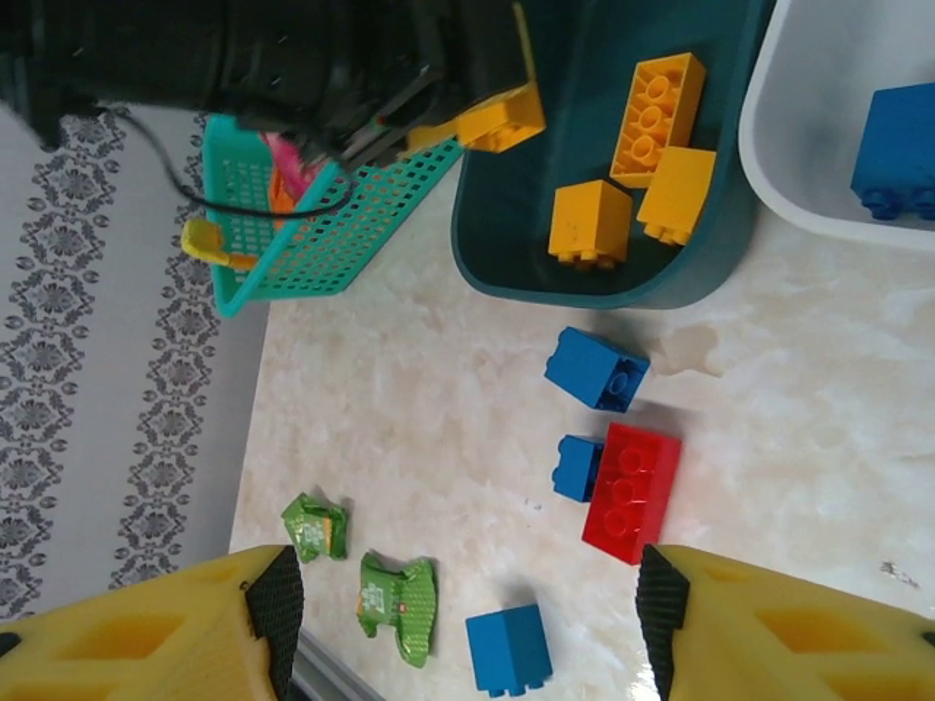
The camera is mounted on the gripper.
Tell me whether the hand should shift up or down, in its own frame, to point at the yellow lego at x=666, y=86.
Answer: Up.
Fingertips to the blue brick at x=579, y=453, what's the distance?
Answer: 21.3 cm.
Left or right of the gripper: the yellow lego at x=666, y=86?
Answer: Right.
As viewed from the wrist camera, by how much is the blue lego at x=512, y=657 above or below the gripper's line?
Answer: 21.0 cm down.
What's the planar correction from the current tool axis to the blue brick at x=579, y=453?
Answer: 5.8 cm to the right, then 10.3 cm down.
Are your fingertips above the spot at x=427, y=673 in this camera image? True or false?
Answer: True.
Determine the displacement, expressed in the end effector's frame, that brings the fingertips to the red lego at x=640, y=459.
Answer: 8.5 cm to the right, then 9.6 cm down, then 16.4 cm forward.
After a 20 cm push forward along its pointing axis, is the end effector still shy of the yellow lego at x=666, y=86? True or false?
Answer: True.
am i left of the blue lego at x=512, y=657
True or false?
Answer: True.
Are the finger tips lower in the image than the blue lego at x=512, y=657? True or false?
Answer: False.
